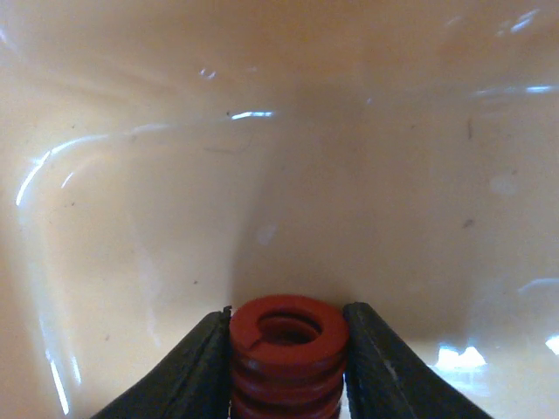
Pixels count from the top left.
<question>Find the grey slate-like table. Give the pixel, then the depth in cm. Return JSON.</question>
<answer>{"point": null, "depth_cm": null}</answer>
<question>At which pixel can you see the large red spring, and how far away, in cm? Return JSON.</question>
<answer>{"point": [288, 350], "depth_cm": 7.8}</answer>
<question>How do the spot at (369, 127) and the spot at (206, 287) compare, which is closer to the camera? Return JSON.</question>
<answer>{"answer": "spot at (369, 127)"}</answer>
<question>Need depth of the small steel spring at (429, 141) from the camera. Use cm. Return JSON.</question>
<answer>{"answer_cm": null}</answer>
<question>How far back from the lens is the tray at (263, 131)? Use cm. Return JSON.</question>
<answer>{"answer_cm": 8.9}</answer>
